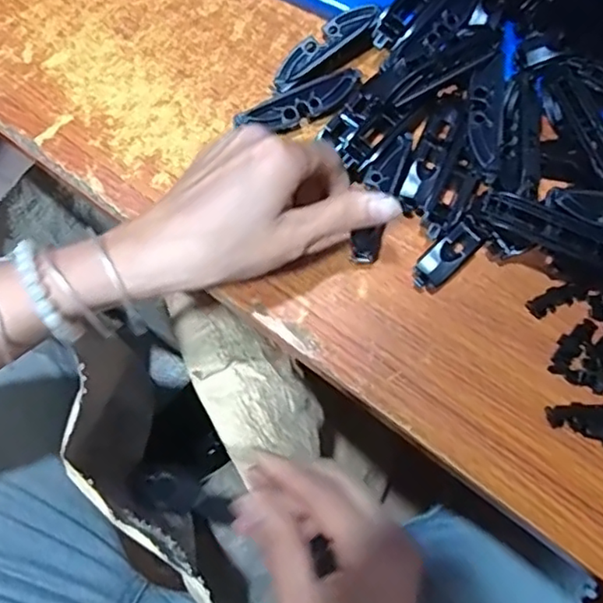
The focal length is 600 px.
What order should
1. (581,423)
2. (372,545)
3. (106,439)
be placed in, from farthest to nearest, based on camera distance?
(106,439) > (581,423) > (372,545)

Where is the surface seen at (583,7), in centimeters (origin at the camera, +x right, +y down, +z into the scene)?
(16.4, -17.2, 34.6)

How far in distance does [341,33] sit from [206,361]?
0.225 meters

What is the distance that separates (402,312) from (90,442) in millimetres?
278

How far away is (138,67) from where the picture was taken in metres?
0.360

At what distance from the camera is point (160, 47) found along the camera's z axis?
363 millimetres

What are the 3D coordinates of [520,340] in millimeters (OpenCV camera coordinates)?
(120, 20, 338)

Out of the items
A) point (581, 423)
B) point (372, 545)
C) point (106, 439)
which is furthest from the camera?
point (106, 439)

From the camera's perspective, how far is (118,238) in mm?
278

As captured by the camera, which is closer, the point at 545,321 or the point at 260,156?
the point at 260,156

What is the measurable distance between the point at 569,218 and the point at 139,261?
22.1cm

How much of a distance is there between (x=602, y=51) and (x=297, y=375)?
0.915 ft

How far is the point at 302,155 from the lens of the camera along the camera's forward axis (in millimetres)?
281

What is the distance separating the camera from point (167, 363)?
0.651 metres

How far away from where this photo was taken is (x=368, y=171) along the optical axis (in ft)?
1.107

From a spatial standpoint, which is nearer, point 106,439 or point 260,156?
point 260,156

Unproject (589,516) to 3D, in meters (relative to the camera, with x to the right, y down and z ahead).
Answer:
(0.147, 0.109, 0.325)

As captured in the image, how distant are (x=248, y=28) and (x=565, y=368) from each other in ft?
0.899

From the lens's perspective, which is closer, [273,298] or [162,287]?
[162,287]

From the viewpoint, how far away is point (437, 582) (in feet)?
1.648

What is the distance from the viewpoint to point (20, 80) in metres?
0.354

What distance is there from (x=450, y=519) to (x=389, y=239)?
0.954 feet

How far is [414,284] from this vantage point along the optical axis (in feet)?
1.119
